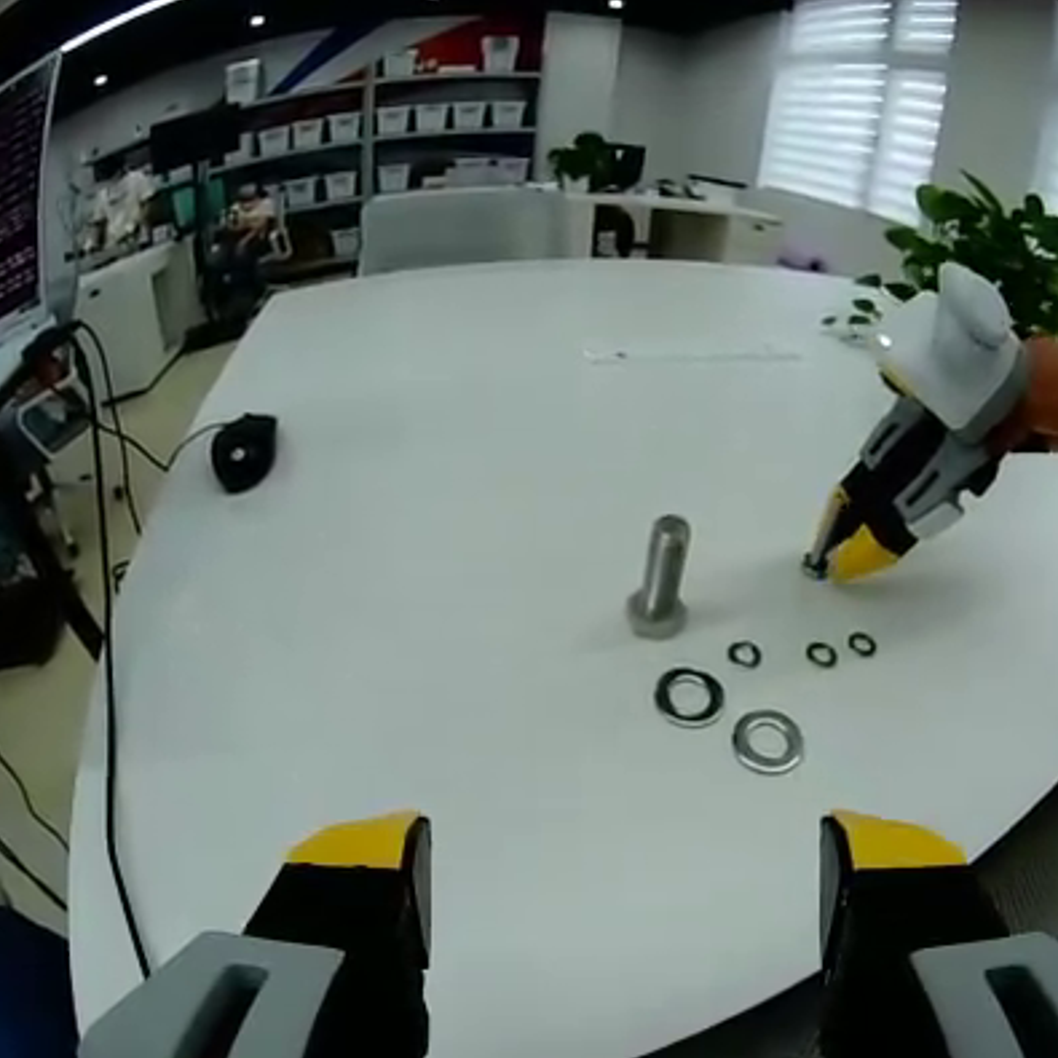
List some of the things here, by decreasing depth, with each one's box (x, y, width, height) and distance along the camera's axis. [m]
1. white storage bin: [453, 102, 34, 27], 2.563 m
2. black computer mouse: [212, 412, 64, 81], 0.373 m
3. metal bolt: [627, 514, 64, 126], 0.307 m

